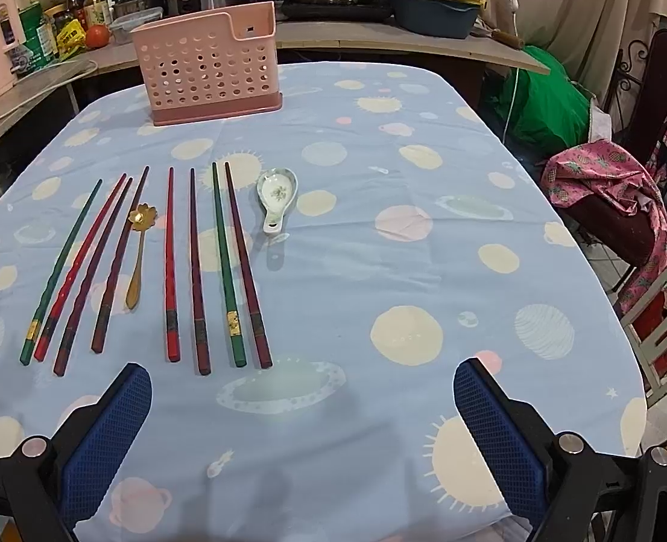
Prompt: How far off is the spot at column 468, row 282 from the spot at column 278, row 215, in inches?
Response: 6.5

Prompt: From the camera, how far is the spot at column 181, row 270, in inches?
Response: 10.9

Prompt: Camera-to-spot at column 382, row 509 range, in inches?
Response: 6.5

